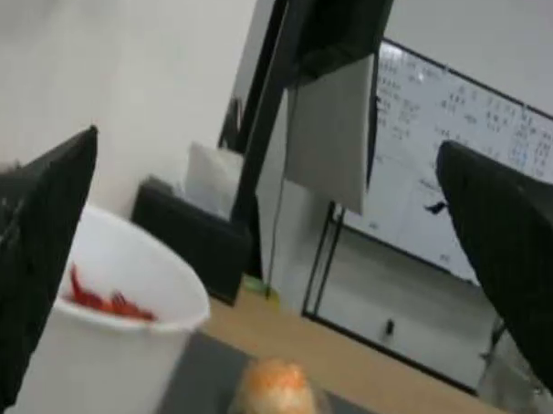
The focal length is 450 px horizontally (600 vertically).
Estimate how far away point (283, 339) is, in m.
0.711
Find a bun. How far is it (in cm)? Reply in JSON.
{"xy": [276, 400], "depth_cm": 41.9}
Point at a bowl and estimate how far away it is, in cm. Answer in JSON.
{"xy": [104, 363], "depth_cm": 29.2}
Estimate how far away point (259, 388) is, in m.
0.428
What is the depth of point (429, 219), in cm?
298.7
